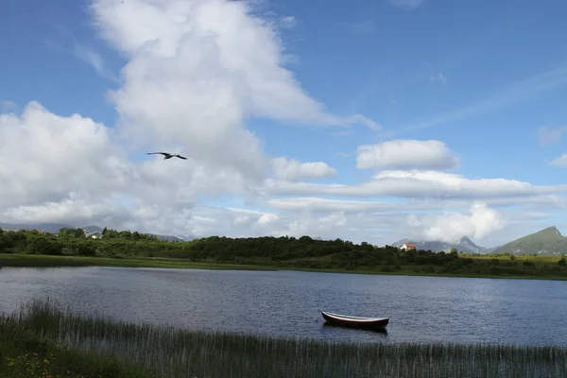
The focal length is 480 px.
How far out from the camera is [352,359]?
29016mm

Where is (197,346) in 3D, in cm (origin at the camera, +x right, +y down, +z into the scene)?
(-533, 970, 2964)

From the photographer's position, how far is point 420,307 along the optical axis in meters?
76.1

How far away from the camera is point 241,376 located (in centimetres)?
2397

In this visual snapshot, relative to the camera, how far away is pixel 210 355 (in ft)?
90.0

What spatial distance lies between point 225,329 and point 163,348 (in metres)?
14.6

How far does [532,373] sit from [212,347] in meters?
19.2

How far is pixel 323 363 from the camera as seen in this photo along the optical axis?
1096 inches

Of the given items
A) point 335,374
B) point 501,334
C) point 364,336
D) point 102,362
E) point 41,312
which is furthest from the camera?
point 501,334

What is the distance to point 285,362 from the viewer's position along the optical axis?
90.5 feet

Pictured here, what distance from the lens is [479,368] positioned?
97.3 feet

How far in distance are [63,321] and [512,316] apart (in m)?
64.6

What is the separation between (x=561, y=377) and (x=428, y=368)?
25.9 ft

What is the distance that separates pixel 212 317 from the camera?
166 ft

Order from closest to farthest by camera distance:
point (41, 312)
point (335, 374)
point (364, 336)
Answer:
1. point (335, 374)
2. point (41, 312)
3. point (364, 336)

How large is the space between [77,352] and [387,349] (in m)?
18.8

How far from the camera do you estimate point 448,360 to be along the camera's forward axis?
3088 cm

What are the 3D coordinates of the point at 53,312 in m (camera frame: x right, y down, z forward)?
(-17.66, 9.46, 36.91)

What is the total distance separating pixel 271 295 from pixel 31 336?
5768cm

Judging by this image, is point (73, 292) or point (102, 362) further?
point (73, 292)

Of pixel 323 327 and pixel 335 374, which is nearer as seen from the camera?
pixel 335 374

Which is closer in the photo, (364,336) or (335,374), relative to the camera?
(335,374)

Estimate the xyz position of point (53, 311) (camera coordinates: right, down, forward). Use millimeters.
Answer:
(-17790, 9461, 37188)
